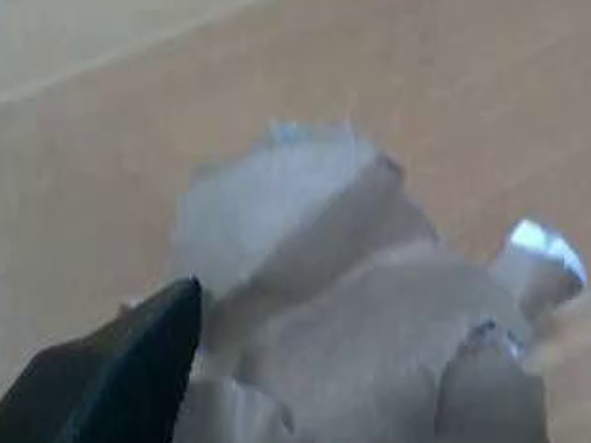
Input: How far is the spot at <140, 94> from me, looking through this camera, in m?
Output: Roughly 0.253 metres
Input: Need to know the nearer one: the spot at <450, 6> or the spot at <563, 228>.
Output: The spot at <563, 228>
Input: What is the depth value of the spot at <469, 119>, in m?
Output: Roughly 0.231 metres
Input: how far away is the spot at <542, 62> from the camera in this shot
Report lengths in m.
Output: Roughly 0.236 metres
Input: Depth estimate for the spot at <567, 50>, please. Report lengths in m.
Output: Roughly 0.236 metres
